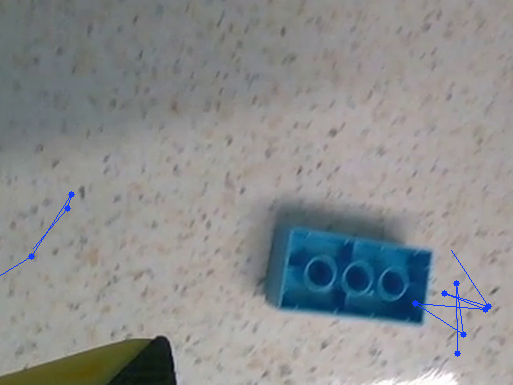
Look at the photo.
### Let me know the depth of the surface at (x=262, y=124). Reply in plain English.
25.3 cm, roughly.

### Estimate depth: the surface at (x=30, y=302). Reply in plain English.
The camera is 23.1 cm from the surface at (x=30, y=302).

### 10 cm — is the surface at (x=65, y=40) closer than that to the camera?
no

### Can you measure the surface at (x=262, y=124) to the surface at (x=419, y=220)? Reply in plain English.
Straight line: 8.5 cm.

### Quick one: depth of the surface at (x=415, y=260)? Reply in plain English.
24.6 cm.

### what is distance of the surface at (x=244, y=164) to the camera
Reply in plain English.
It's about 25.1 cm away.

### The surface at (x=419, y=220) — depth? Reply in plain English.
Somewhere near 27.0 cm.

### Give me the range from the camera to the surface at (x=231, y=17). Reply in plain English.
I'd estimate 25.1 cm.

